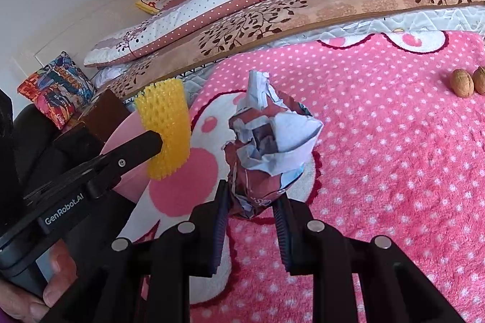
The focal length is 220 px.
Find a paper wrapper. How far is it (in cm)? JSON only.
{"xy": [276, 130], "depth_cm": 8.3}
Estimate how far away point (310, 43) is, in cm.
36.2
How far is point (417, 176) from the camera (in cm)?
15.7
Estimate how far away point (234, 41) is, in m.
0.582
